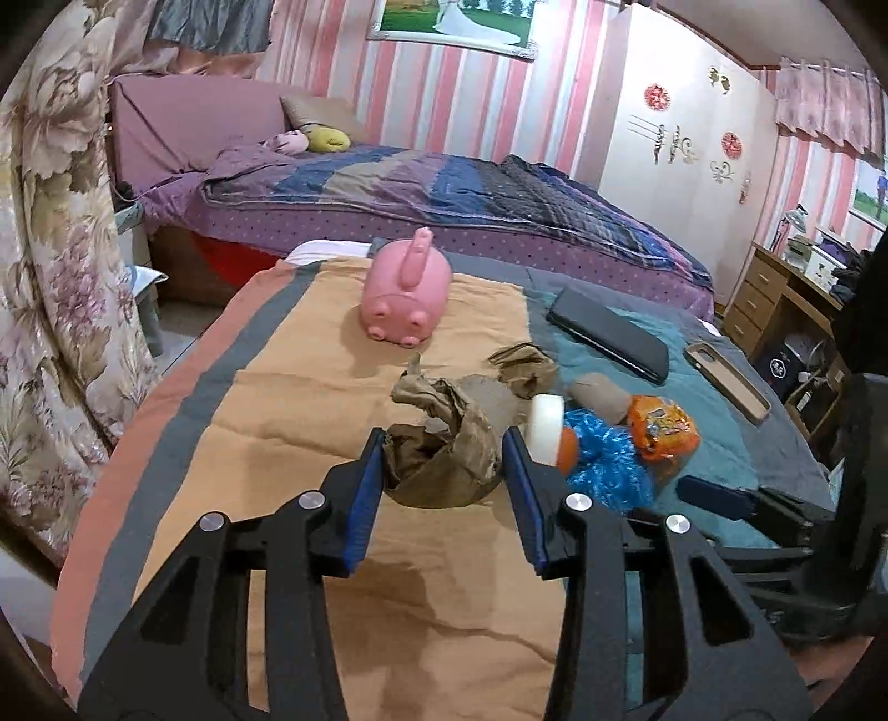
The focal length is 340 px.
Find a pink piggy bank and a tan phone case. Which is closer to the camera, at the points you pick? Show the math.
Pink piggy bank: at (408, 296), depth ≈ 26.0 cm
Tan phone case: at (727, 379), depth ≈ 33.5 cm
Compare the depths: 26.0 < 33.5
Answer: pink piggy bank
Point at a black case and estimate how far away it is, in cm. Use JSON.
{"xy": [608, 332], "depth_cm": 34.3}
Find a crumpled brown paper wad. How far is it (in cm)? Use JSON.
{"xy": [442, 444], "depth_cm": 10.3}
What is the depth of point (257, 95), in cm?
140.4
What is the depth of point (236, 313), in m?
0.281
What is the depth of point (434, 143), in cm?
235.4
